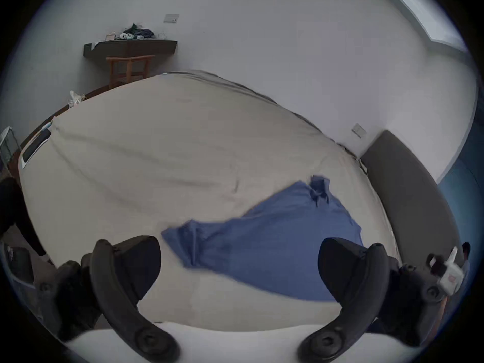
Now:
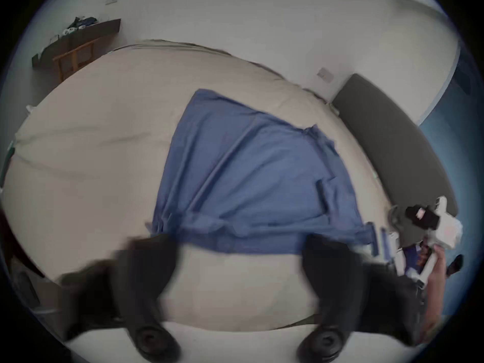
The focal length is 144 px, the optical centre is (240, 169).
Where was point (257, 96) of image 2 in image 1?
[299, 154]
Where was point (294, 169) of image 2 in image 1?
[325, 231]
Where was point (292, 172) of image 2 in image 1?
[323, 235]
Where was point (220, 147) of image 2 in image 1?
[271, 207]
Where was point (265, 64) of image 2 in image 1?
[305, 115]
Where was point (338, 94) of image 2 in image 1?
[368, 150]
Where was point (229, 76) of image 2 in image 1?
[276, 129]
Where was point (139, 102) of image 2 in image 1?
[200, 146]
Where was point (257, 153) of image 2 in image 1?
[299, 216]
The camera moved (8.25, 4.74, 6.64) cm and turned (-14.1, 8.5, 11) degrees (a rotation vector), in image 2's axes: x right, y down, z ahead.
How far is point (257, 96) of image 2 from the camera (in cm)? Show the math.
In image 1: (299, 154)
Lens distortion: too large to triangulate
Depth by eye: about 58.5 cm
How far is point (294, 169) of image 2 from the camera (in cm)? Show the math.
In image 1: (325, 231)
Lens distortion: too large to triangulate
Depth by eye: about 38.4 cm
